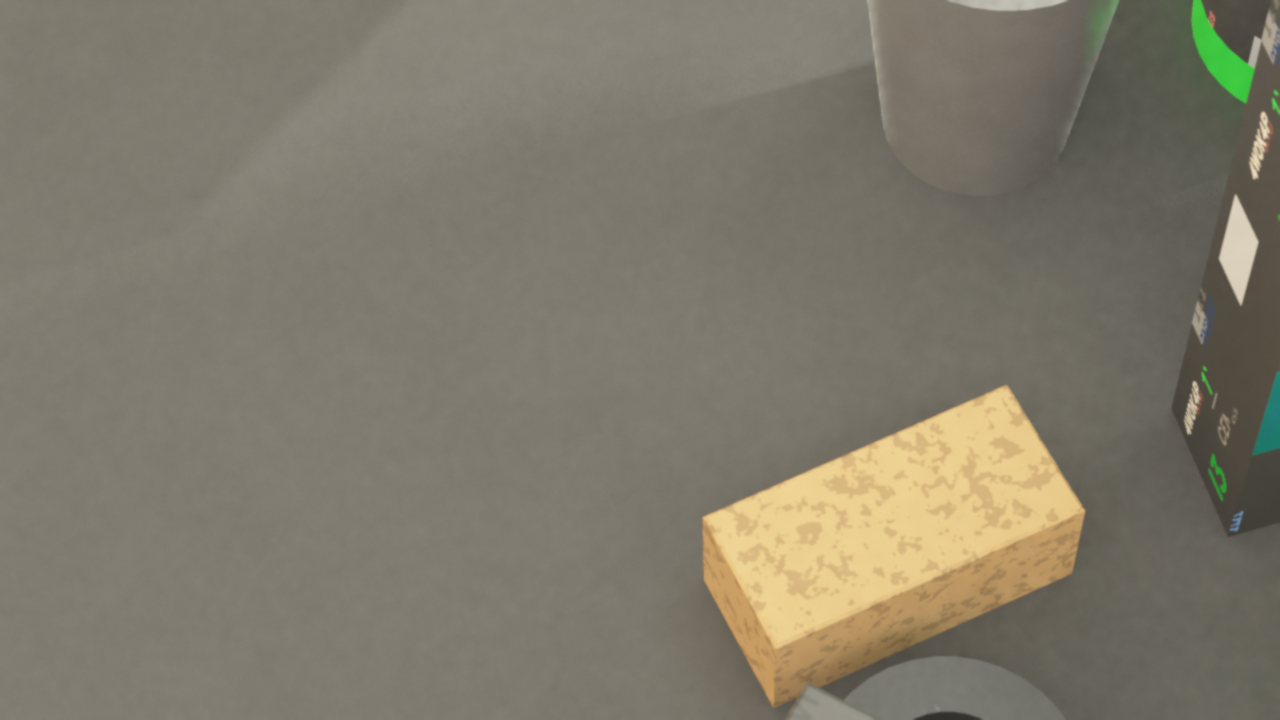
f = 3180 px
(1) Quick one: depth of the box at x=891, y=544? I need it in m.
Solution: 0.687 metres.
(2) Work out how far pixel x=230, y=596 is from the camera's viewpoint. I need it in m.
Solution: 0.720 metres.
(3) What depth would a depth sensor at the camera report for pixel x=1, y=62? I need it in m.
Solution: 0.797 metres.
